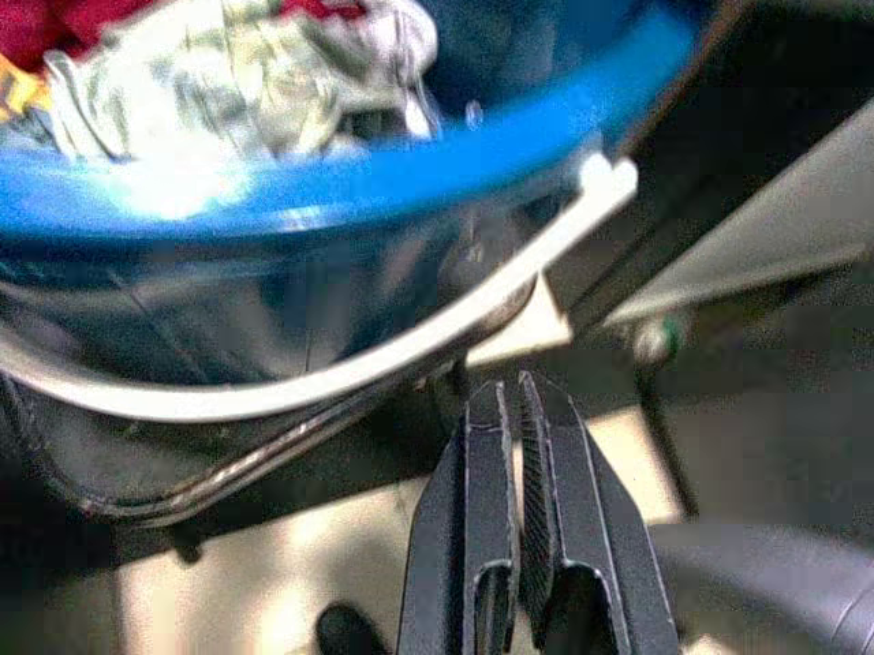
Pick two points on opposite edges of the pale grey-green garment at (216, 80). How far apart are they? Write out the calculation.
Real size ≈ 15.1 cm
Endpoints: (49, 80), (396, 80)
Apparent size = 396 − 49 = 347 px
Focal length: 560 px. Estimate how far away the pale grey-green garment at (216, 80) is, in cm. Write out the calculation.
Depth = focal length × real size / apparent size = 560 × 15.1 / 347 = 24.4 cm
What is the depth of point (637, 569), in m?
0.068
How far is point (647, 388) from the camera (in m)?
0.885
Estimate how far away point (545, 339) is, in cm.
84.1
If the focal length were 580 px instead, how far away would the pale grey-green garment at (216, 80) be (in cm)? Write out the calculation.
Depth = focal length × real size / apparent size = 580 × 15.1 / 347 = 25.2 cm
